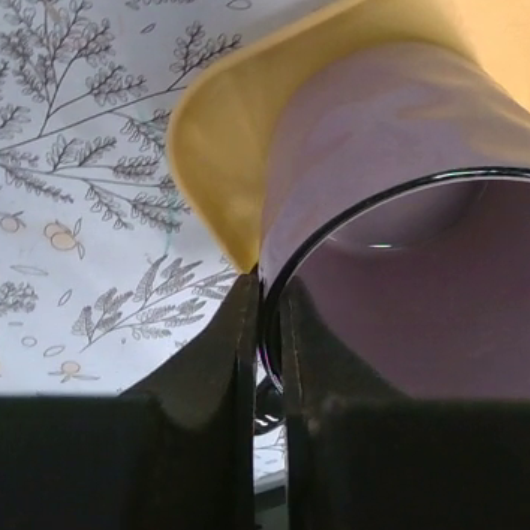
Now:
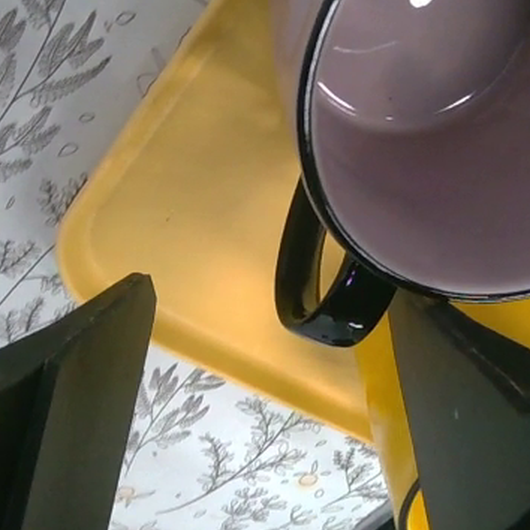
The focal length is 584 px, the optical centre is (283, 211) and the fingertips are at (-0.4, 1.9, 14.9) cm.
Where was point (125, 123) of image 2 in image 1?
[310, 10]
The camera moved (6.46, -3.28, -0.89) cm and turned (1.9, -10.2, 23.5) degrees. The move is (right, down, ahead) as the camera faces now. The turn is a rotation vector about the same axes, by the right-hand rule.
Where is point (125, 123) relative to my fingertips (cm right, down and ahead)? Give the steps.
In image 1: (310, 10)
Lens distortion: small
Without the rotation = (310, 10) rotated by (-1.9, 10.2, -23.5) degrees = (333, 14)
Shift in x = 333 - 125 = 208 px
Pixels from centre = 333 - 283 = 50 px
Depth = (focal length * move right - pixels from centre * move ahead) / shift = (584 * 6.46 - 50 * (-0.89)) / 208 = (3772.64 - (-44.5)) / 208 = 3817.14 / 208 = 18.4 cm
Right of the camera = (x - centre x) * depth / focal length = (125 - 283) * 18.4 / 584 = -5.0 cm
Down from the camera = (y - centre y) * depth / focal length = (123 - 211) * 18.4 / 584 = -2.8 cm
From the fingertips = (right, down, depth) - fingertips = (-5.0, -2.8, 18.4) - (-0.4, 1.9, 14.9) = (-4.6, -4.7, 3.5) cm
Between the fingers? no
